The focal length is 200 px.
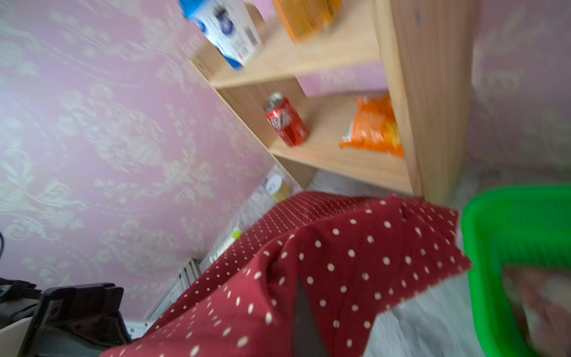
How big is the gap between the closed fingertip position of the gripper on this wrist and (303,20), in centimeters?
24.1

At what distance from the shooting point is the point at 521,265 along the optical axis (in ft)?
1.020

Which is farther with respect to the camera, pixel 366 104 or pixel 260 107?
pixel 260 107

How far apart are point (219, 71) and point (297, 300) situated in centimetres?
45.1

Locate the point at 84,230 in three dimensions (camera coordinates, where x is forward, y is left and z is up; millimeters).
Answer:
(608, 610, -157)

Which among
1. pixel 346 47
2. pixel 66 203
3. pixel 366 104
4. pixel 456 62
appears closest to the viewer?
pixel 346 47

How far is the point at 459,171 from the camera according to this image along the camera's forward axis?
0.439m

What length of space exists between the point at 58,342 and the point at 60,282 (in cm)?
64.3

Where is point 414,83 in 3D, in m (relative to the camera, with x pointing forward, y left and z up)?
(0.195, -0.125, 0.084)

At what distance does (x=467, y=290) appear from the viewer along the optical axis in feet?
1.194

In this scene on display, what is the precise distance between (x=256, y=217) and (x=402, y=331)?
526mm

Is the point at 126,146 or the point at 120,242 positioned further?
the point at 120,242

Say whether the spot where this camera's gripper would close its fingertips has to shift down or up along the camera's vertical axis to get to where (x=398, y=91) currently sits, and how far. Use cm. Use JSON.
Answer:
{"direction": "up", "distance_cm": 12.5}

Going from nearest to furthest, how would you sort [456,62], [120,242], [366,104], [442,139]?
[456,62], [442,139], [366,104], [120,242]

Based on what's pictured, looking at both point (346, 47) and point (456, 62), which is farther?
point (456, 62)

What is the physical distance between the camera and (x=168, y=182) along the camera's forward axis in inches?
27.76

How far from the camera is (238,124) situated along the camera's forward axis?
794 mm

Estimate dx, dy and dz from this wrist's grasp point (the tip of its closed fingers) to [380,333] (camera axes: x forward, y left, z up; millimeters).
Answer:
(302, -188, -243)

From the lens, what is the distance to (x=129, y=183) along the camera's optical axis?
0.638m

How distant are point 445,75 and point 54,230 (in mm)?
949

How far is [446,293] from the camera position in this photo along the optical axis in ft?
1.237

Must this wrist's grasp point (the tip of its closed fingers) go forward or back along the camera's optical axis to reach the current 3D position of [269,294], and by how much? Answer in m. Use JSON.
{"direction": "back", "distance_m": 0.017}

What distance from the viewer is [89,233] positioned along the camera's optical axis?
2.017ft

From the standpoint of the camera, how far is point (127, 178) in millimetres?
630

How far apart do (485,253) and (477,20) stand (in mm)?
345

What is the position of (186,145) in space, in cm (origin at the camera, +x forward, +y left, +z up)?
(70.4, 35.0, 9.9)

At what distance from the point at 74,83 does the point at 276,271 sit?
72.5 cm
